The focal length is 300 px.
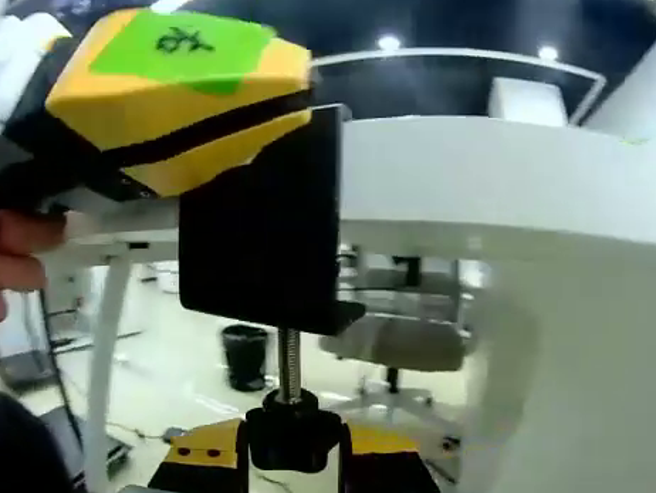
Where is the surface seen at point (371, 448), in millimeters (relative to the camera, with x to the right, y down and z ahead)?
(15, 61, 76)

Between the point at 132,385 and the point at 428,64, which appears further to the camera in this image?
the point at 428,64

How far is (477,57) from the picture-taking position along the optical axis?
8.467 feet

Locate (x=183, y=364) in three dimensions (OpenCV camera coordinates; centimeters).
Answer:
(-84.1, 68.3, 151.3)

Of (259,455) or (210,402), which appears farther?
(210,402)

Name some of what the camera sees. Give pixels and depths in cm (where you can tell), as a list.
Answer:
- threaded screw (288, 353)
- black knob (291, 434): 8.6 cm
- white leg (100, 363)
- bin (246, 355): 127.9 cm
- black clamp fixture (263, 235)

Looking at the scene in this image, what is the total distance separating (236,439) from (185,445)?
17mm

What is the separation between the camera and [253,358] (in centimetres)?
128.3

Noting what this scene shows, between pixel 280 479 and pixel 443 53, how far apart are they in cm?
372.4

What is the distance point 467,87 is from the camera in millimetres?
3080

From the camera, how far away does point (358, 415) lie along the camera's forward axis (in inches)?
39.66

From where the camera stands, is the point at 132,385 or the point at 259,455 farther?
the point at 132,385

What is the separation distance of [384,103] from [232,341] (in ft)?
11.906

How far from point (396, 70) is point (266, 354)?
3.324 metres

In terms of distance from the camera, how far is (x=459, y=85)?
10.138 feet

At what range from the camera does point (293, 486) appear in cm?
64.2

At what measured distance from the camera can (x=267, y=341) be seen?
4.338 feet

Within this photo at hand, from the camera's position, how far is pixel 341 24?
2377 millimetres
